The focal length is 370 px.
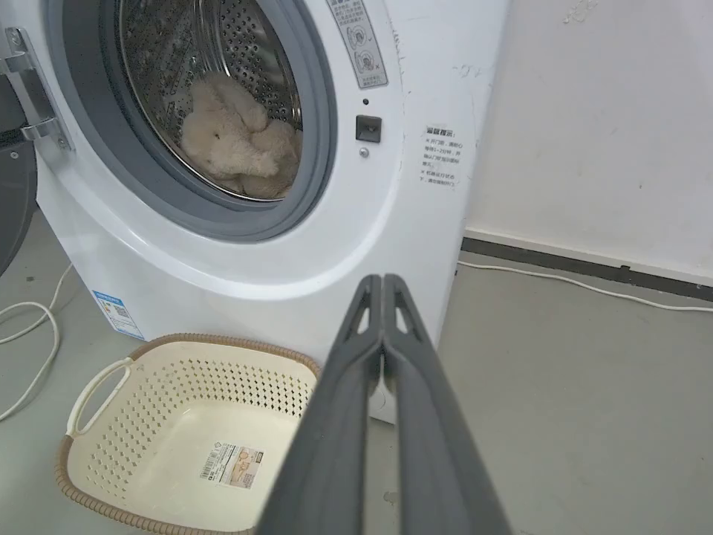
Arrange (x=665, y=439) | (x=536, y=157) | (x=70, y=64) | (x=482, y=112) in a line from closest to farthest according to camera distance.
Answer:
(x=482, y=112), (x=70, y=64), (x=665, y=439), (x=536, y=157)

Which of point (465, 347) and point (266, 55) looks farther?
point (465, 347)

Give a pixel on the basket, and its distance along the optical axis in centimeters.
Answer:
[197,379], 59.6 centimeters

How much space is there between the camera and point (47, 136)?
44.8 centimetres

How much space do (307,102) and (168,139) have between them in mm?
321

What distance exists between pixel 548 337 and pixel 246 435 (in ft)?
1.982

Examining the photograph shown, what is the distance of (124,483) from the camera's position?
0.511 metres

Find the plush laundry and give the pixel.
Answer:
[233, 141]

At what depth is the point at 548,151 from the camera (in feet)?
2.409

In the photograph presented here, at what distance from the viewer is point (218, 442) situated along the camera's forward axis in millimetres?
575

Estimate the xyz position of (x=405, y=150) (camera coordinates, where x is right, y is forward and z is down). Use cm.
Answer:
(3.9, 29.5, -9.6)

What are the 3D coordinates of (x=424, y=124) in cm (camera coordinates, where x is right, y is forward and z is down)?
(5.2, 27.7, -11.1)

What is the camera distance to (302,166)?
1.171ft

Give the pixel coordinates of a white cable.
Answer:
[56,340]

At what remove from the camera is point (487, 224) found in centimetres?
88.4

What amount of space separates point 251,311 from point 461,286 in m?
0.520

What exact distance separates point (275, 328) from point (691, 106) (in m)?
0.811

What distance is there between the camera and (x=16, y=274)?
2.924 ft

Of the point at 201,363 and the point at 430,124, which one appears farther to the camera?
the point at 201,363

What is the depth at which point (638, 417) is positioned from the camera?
0.600 m
